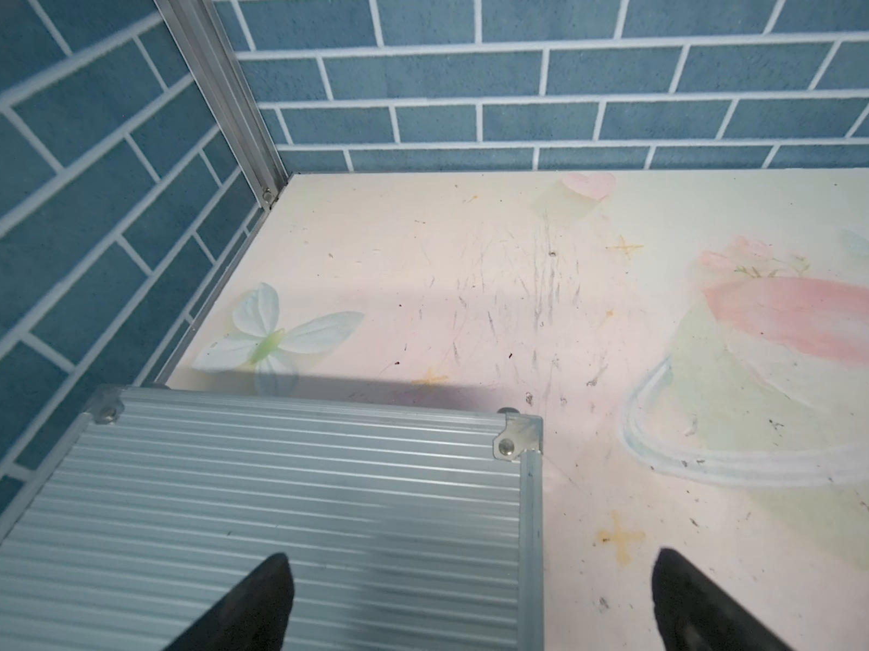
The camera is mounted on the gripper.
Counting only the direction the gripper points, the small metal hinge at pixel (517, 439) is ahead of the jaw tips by 52 mm.
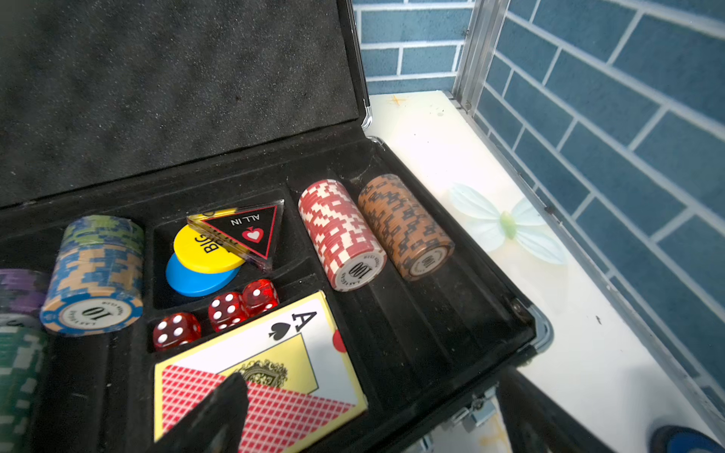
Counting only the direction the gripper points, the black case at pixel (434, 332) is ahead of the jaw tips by 54 mm.
